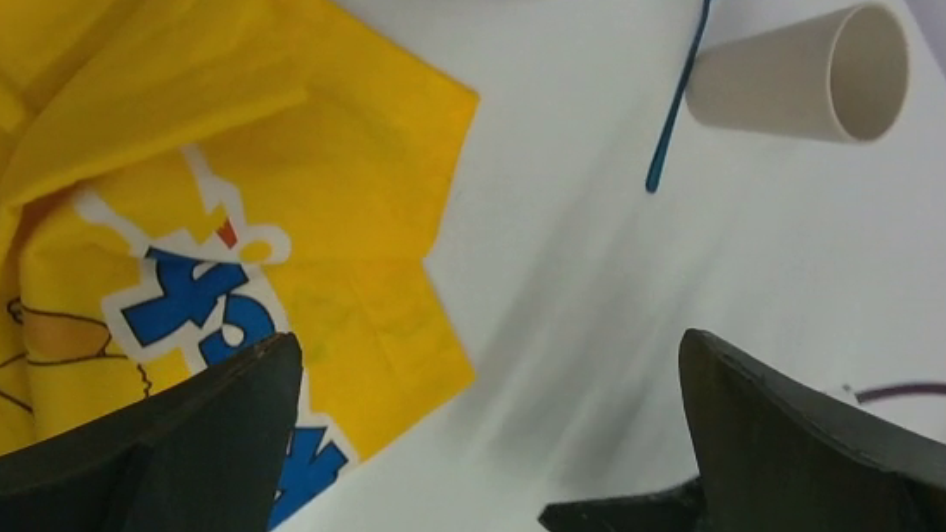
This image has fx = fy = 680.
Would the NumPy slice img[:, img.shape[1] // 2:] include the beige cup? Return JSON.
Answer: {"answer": "yes"}
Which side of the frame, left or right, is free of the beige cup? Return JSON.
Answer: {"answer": "left"}
